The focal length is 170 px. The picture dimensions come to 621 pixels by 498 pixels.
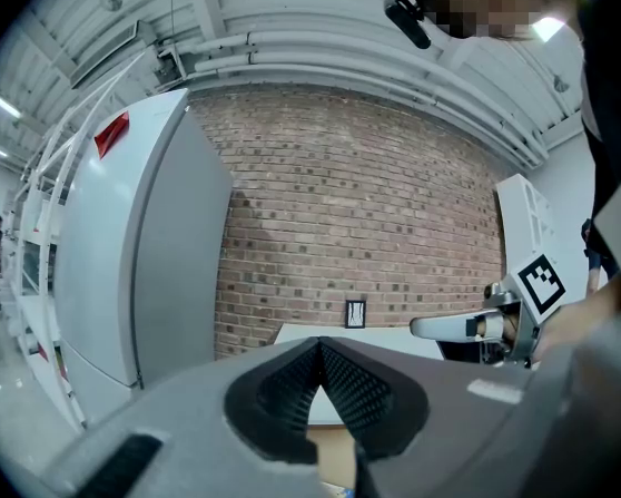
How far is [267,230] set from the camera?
35.51 inches

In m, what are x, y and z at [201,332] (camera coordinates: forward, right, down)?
(0.631, -0.492, 0.373)

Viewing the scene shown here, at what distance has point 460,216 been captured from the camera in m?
0.99

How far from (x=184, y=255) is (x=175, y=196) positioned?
20.7 centimetres

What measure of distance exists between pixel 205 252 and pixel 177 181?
1.069ft

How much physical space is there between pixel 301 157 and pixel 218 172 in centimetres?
51.1

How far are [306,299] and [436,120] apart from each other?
1934 mm

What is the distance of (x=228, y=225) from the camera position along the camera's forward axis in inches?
35.21

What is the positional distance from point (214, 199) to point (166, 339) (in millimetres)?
587

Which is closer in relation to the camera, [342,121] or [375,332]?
[375,332]

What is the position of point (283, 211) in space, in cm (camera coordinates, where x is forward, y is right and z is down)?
(92.0, -15.2, -21.3)

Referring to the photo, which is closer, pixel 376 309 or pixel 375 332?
pixel 375 332

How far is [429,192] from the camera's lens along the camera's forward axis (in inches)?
39.17

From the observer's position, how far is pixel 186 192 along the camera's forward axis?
492 mm

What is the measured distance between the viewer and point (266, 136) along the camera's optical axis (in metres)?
0.99

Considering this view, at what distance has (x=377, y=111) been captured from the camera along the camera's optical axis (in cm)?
107.7

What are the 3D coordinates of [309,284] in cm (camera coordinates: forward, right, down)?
(87.3, -0.3, 18.9)

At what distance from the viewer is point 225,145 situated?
38.04 inches

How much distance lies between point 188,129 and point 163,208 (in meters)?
0.28

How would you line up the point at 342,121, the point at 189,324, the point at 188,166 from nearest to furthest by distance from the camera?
the point at 188,166
the point at 189,324
the point at 342,121

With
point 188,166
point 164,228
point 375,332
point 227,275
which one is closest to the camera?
point 164,228

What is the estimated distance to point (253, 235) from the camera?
89.4cm

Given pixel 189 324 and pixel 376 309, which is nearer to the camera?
pixel 189 324
